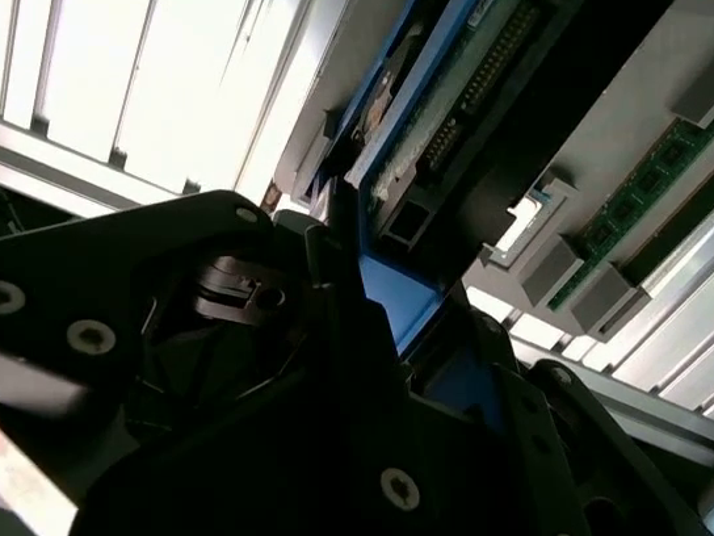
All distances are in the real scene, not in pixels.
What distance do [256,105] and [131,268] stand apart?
188 millimetres

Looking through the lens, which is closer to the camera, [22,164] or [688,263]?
[22,164]

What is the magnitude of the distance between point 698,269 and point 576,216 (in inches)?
3.59

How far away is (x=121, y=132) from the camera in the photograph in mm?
256

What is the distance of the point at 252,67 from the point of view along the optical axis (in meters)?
0.241

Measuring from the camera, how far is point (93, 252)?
80mm

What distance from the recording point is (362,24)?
22.9cm

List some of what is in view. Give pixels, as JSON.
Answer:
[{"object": "disk", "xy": [484, 87]}]

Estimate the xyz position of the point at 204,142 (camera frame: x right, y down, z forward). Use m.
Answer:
(-0.077, -0.063, 0.259)

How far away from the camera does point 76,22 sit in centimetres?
23.0

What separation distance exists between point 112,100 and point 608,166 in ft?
0.802

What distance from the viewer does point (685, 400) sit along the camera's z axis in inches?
13.83

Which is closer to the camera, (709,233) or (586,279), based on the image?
(586,279)

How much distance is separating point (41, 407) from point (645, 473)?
0.345ft

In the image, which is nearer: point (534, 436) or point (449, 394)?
point (534, 436)

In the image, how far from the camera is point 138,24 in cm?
23.1

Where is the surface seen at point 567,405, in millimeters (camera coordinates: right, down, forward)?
(47, 31, 116)

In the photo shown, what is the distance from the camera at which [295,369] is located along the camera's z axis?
0.089 metres
